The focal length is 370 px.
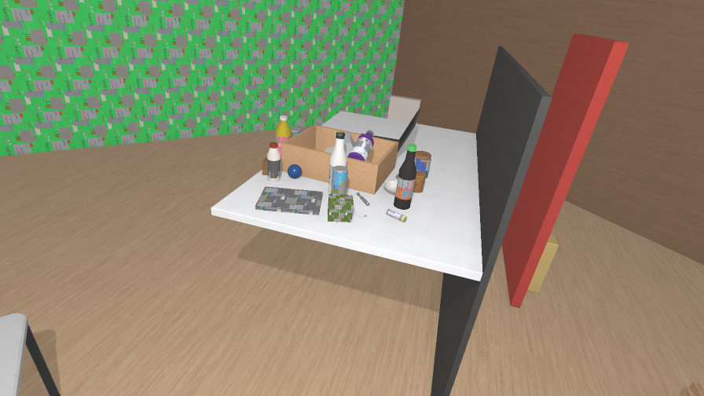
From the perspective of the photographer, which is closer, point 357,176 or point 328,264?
point 357,176

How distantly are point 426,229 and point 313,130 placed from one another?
29.27 inches

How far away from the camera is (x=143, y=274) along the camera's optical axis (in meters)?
2.128

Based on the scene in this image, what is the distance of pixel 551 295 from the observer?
2294 millimetres

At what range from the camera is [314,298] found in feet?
6.847

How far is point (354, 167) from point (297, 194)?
237mm

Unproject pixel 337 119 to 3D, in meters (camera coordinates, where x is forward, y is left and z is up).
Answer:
(2.228, 0.088, 0.479)

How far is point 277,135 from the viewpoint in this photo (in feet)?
4.983

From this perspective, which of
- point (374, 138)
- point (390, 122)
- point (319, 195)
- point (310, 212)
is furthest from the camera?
point (390, 122)

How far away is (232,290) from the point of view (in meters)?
2.082

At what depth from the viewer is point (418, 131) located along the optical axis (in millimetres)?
2153

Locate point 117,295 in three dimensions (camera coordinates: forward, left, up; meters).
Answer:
(1.968, 1.256, -0.524)

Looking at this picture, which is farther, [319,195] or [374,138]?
[374,138]

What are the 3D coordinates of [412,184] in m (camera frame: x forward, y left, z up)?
(1.268, -0.210, 0.047)

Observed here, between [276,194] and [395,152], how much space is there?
56.2 centimetres

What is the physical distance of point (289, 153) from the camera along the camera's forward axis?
1.448 m

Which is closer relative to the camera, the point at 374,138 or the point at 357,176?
the point at 357,176

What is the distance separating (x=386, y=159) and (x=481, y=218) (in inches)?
16.46

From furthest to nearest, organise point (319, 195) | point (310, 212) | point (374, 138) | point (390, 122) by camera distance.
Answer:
point (390, 122), point (374, 138), point (319, 195), point (310, 212)

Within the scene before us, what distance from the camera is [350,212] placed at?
1.180m

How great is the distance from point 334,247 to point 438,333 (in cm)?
92.0

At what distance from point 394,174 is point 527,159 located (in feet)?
2.497

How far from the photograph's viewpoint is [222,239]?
249.8cm
